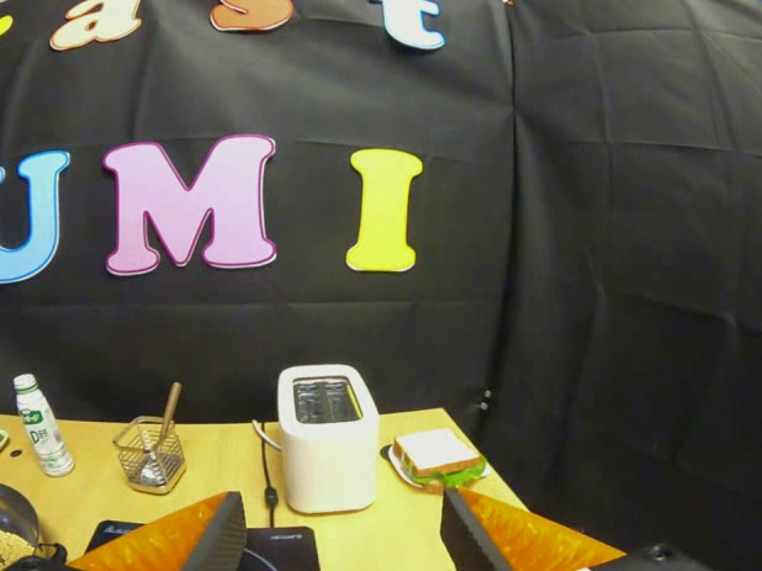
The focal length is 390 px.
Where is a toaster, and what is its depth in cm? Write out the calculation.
Pixel: (328, 418)
Endpoints: (281, 442), (378, 433)
Span in the image = sqrt((378 - 281)^2 + (442 - 433)^2) = 97 px
True span ≈ 11.9 cm
Distance from the camera = focal length * true span / span in the image = 390 * 11.9 / 97 = 47.8 cm
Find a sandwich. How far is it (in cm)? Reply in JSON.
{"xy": [438, 461], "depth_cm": 53.0}
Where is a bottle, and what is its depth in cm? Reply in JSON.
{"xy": [37, 418], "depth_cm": 49.2}
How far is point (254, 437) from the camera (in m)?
0.719
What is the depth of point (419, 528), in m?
0.452
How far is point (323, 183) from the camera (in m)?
0.838
